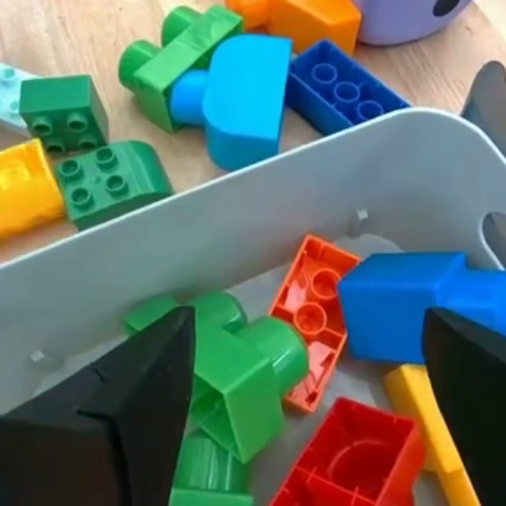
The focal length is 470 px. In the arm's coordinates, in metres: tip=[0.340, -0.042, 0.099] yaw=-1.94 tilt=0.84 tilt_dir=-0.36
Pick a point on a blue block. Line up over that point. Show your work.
Blue block: at (400, 285)
Where the gripper would land: (299, 377)
Error right in the image ≈ 0.033 m
Error up in the image ≈ 0.028 m
Image right, in the arm's axes = (cos(yaw), sin(yaw)) = (cos(-1.94), sin(-1.94)) = (-0.361, -0.933)
Image up, in the arm's axes = (-sin(yaw), cos(yaw)) = (0.933, -0.361)
Move = error right · image right + error up · image up = 0.033 · (-0.361, -0.933) + 0.028 · (0.933, -0.361) = (0.014, -0.041) m
Goal = tip + move = (0.340, -0.042) + (0.014, -0.041) = (0.354, -0.083) m
Distance to move = √(0.014² + (-0.041)²) = 0.043 m
Already lined up (within 0.02 m)? 0.043 ≥ 0.02, so no
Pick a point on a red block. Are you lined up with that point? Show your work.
Red block: at (305, 306)
Where the gripper would land: (299, 377)
Error right in the image ≈ 0.003 m
Error up in the image ≈ 0.030 m
Image right, in the arm's axes = (cos(yaw), sin(yaw)) = (cos(-1.94), sin(-1.94)) = (-0.361, -0.933)
Image up, in the arm's axes = (-sin(yaw), cos(yaw)) = (0.933, -0.361)
Move = error right · image right + error up · image up = 0.003 · (-0.361, -0.933) + 0.030 · (0.933, -0.361) = (0.027, -0.014) m
Goal = tip + move = (0.340, -0.042) + (0.027, -0.014) = (0.367, -0.056) m
Distance to move = √(0.027² + (-0.014)²) = 0.030 m
Lined up (within 0.02 m)? 0.030 ≥ 0.02, so no
